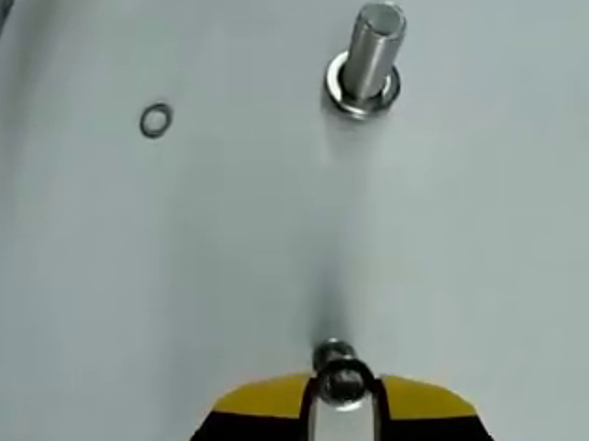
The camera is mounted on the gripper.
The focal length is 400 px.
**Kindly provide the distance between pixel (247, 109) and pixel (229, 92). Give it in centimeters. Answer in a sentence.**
In the real scene, pixel (247, 109) and pixel (229, 92) are separated by 1.4 cm, point to point.

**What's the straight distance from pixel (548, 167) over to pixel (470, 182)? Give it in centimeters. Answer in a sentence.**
Going straight from pixel (548, 167) to pixel (470, 182) covers 5.3 cm.

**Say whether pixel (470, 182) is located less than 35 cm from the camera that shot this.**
yes

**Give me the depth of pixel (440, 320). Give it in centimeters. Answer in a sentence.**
The estimated depth of pixel (440, 320) from the camera is 17.4 cm.

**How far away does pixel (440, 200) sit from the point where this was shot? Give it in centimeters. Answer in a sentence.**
The distance between the lens and pixel (440, 200) is 18.3 cm.

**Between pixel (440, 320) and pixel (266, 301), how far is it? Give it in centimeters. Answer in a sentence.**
Pixel (266, 301) and pixel (440, 320) are 8.2 cm apart.

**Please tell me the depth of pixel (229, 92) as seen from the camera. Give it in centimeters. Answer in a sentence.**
From the lens, pixel (229, 92) is about 19.2 cm away.

